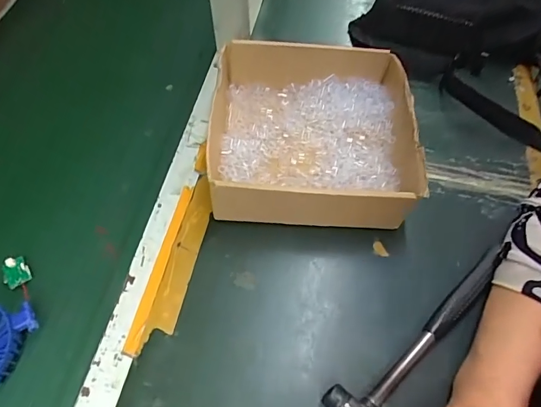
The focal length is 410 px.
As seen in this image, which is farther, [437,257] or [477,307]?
[437,257]

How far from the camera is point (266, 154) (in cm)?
46.7

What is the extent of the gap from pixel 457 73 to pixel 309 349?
407 mm

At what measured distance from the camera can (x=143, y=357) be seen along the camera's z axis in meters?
0.364

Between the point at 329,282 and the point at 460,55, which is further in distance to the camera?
the point at 460,55

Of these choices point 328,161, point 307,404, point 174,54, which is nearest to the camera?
point 307,404

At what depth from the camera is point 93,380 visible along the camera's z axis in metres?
0.358

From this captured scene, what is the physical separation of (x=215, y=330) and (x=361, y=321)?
0.137 metres

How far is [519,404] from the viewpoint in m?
0.310

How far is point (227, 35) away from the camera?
0.580m

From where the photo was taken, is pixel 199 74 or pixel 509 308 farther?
pixel 199 74

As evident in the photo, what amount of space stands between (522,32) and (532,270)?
13.51 inches

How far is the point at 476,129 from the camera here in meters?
0.520

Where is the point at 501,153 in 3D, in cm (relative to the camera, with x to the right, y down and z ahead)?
(31.1, -6.8, 55.7)

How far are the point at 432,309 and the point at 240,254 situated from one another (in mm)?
192

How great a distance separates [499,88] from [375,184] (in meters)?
0.250

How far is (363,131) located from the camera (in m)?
0.485

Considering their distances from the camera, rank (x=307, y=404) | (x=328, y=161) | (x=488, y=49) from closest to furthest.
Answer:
(x=307, y=404) → (x=328, y=161) → (x=488, y=49)

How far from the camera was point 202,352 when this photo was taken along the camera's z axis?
367 millimetres

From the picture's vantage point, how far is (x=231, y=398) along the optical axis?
0.350 metres

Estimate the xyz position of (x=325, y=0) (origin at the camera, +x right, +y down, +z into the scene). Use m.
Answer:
(0.089, -0.329, 0.670)

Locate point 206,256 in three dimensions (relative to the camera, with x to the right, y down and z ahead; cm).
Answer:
(-6.5, 5.3, 41.6)

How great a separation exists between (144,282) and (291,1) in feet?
1.705
